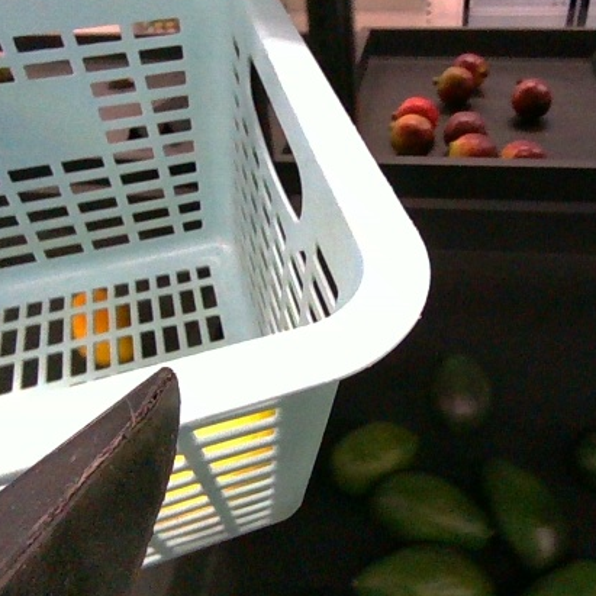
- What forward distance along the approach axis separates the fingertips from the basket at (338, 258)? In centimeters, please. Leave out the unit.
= 8.2
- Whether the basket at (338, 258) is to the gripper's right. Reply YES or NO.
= NO.
